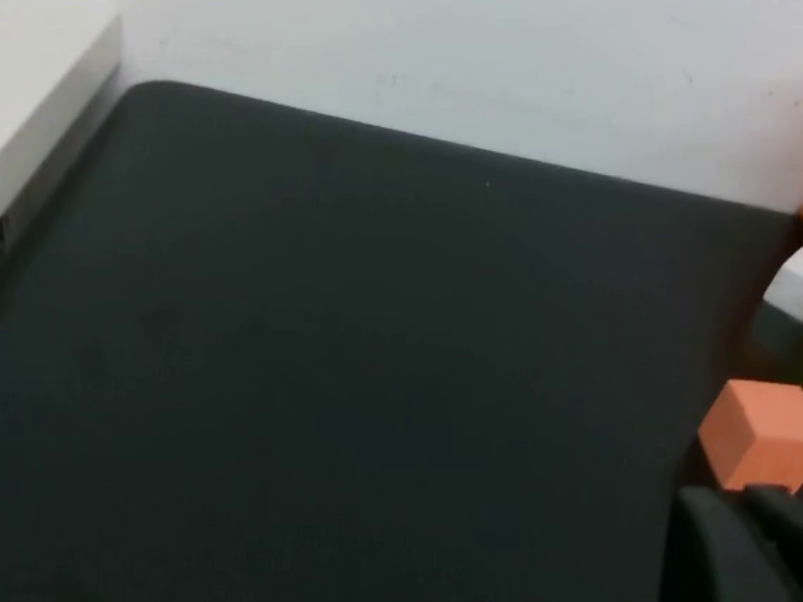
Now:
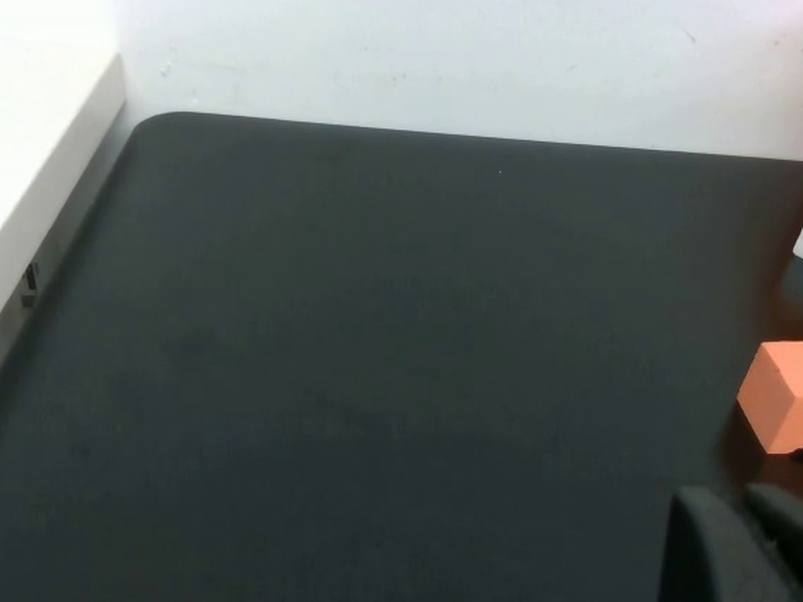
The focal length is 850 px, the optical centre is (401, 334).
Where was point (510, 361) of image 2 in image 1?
[481, 369]
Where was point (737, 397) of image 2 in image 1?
[697, 431]
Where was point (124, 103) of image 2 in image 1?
[118, 65]
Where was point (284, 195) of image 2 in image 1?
[271, 178]
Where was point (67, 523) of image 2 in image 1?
[15, 479]
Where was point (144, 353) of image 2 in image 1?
[113, 317]
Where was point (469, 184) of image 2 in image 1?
[456, 192]
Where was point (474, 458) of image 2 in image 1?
[437, 461]
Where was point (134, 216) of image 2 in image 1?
[117, 179]
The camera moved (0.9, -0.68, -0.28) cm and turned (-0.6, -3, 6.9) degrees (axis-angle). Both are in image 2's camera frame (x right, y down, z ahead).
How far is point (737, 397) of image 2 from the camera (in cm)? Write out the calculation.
Same point in image 1: (697, 431)
Lens distortion: small
Without the rotation = (697, 431) rotated by (0.6, 3, -6.9) degrees = (757, 384)
Parallax in x = 757 - 737 = 20 px
Pixels from centre = 757 - 401 = 356 px
Depth = (focal length * move right - pixels from centre * move ahead) / parallax = (850 * 0.9 - 356 * (-0.28)) / 20 = (765 - (-99.68)) / 20 = 864.68 / 20 = 43.2 cm
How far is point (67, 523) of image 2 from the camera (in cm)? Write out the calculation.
Same point in image 1: (15, 479)
Lens distortion: small
Without the rotation = (15, 479) rotated by (0.6, 3, -6.9) degrees = (87, 508)
Parallax in x = 87 - 67 = 20 px
Pixels from centre = 87 - 401 = -314 px
Depth = (focal length * move right - pixels from centre * move ahead) / parallax = (850 * 0.9 - (-314) * (-0.28)) / 20 = (765 - 87.92) / 20 = 677.08 / 20 = 33.9 cm
